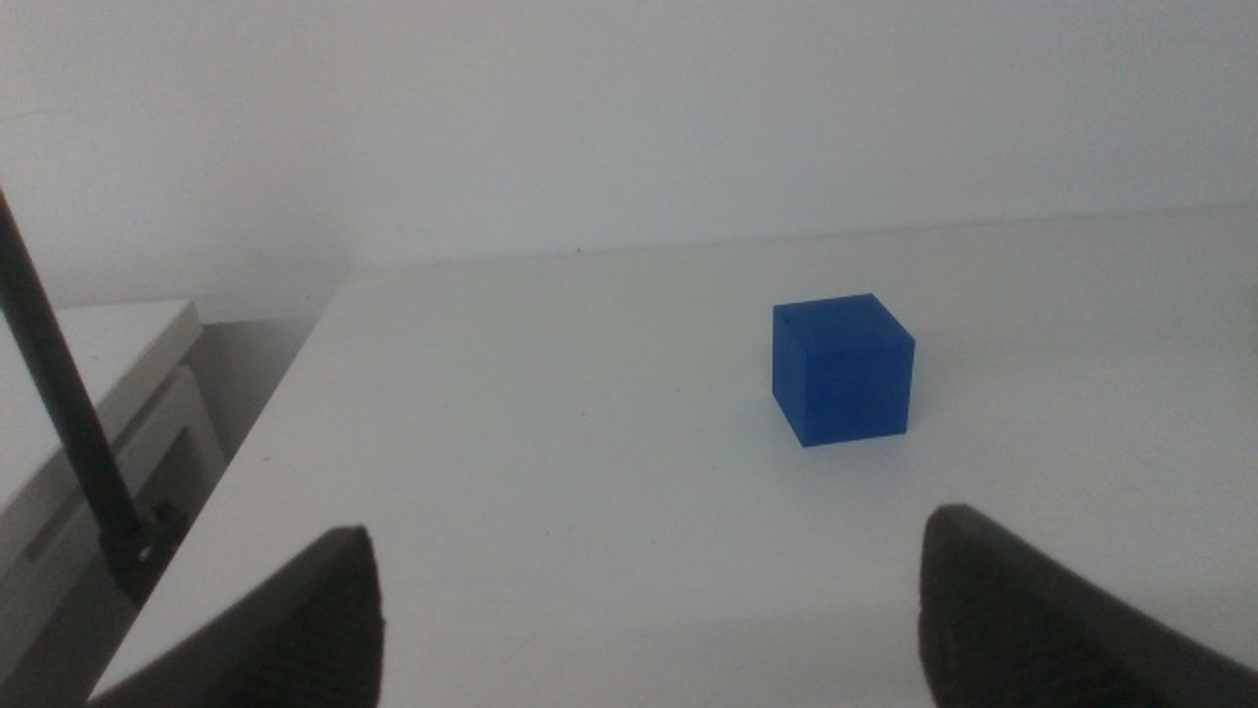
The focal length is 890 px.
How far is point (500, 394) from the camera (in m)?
0.48
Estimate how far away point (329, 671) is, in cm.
10.2
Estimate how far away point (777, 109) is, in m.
0.59
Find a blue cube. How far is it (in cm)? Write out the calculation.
Location: (844, 368)
Edge pixels: (835, 299), (853, 440)
Size in the image = sqrt((853 - 835)**2 + (440 - 299)**2) = 142 px
Real size ~ 6.7 cm
Distance = focal length * real size / size in the image = 890 * 6.7 / 142 = 42.0 cm
